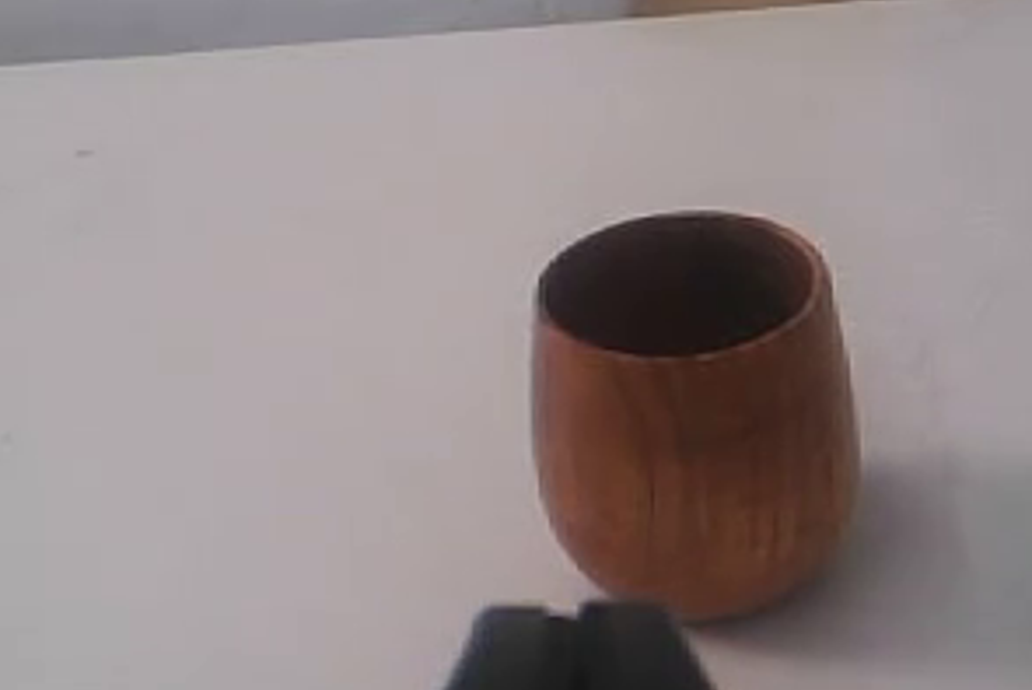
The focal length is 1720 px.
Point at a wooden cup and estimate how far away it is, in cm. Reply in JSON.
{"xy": [694, 404], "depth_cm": 35.9}
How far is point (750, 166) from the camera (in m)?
0.595
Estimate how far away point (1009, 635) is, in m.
0.384
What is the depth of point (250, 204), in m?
0.619
